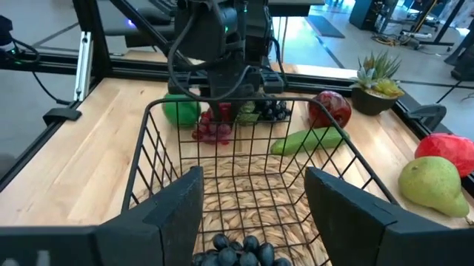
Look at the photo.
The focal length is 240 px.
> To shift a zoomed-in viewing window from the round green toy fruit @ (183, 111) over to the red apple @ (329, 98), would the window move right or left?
right
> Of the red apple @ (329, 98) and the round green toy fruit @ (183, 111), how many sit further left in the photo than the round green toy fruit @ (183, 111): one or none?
none
